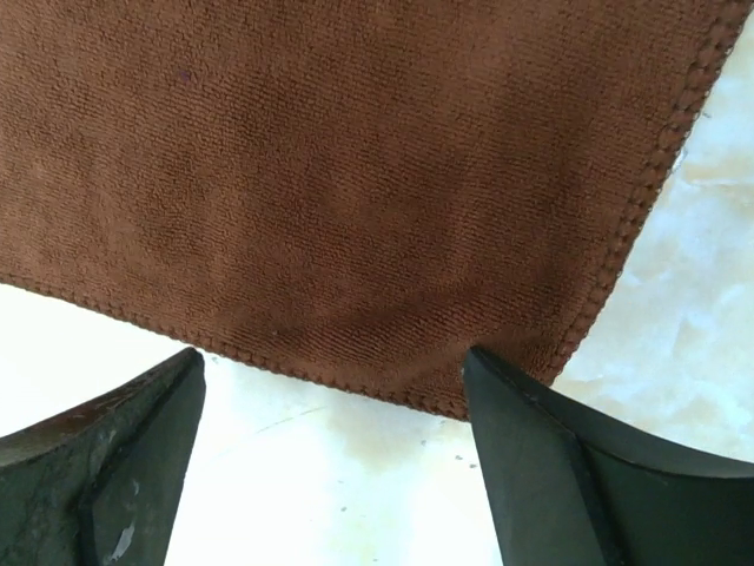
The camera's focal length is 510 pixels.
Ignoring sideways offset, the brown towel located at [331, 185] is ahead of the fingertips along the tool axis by 27 millimeters.
